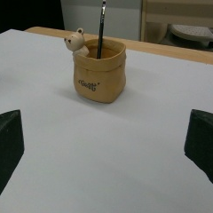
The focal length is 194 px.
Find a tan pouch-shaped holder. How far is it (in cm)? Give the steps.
Position in the image: (99, 75)
Edges: (74, 71), (124, 71)
Apparent size = 124 - 74 = 50 px
Actual size ≈ 7.5 cm
Distance = focal length × actual size / apparent size = 194 × 7.5 / 50 = 29.1 cm
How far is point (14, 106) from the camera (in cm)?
32.5
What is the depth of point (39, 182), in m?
0.212
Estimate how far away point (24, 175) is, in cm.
22.1
